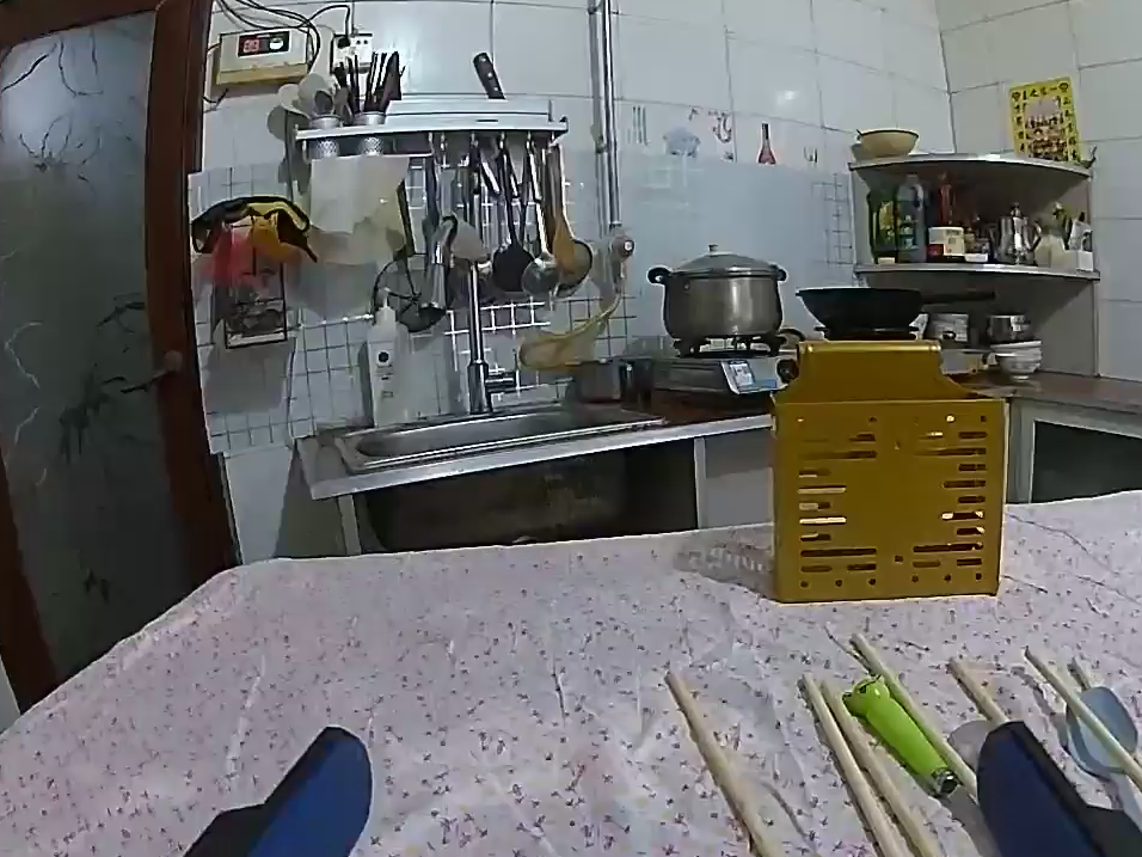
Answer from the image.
Q1. Fingers open to 100 mm. Is the steel pot seen at [716, 299] too wide for them?
A) Yes B) No
A1. A)

Q2. The steel pot seen at [716, 299] is the target. Does the green handle need to go farther from the camera or closer to it to reach it? Pick one.
A) farther B) closer
A2. A)

Q3. To get to the steel pot seen at [716, 299] in this view, which way must the yellow slotted holder seen at [889, 484] slide, left or right?
A) right B) left
A3. B)

Q4. To head to the steel pot seen at [716, 299], should the yellow slotted holder seen at [889, 484] move down or up in the image?
A) up B) down
A4. A)

